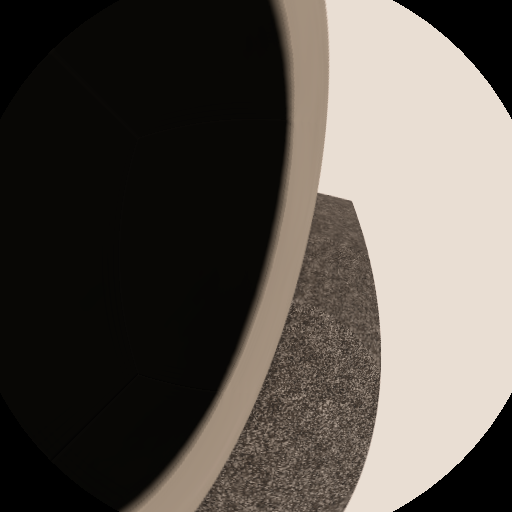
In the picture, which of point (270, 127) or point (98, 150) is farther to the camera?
point (270, 127)

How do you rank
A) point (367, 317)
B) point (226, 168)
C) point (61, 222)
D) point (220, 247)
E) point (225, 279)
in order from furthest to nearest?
1. point (367, 317)
2. point (225, 279)
3. point (220, 247)
4. point (226, 168)
5. point (61, 222)

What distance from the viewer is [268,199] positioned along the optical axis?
0.194 meters

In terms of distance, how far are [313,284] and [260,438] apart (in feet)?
3.111

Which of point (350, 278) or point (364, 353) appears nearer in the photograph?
point (364, 353)

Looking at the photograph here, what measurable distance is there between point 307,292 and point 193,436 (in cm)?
101.6

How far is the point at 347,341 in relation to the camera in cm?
78.0

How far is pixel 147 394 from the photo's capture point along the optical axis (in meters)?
0.061

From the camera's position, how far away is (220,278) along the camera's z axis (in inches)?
4.94

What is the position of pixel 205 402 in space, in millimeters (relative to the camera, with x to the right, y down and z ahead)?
(-59, 172, 148)

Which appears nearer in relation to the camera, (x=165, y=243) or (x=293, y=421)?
(x=165, y=243)

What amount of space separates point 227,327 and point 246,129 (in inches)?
6.89

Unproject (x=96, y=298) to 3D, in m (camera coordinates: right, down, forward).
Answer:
(-0.050, 0.013, 0.038)

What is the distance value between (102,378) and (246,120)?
16.1 cm

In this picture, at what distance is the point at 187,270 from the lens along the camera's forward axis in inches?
3.34

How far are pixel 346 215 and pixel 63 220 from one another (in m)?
2.370

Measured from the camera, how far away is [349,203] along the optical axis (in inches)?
93.14

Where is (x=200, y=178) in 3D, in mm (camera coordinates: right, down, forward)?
(-27, -37, 75)

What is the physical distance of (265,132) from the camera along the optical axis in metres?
0.131

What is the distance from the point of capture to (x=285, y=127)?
0.186 meters

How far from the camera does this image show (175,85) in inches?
1.50

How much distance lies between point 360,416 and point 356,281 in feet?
2.971

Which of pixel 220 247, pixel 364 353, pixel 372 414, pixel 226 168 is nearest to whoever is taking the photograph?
pixel 226 168
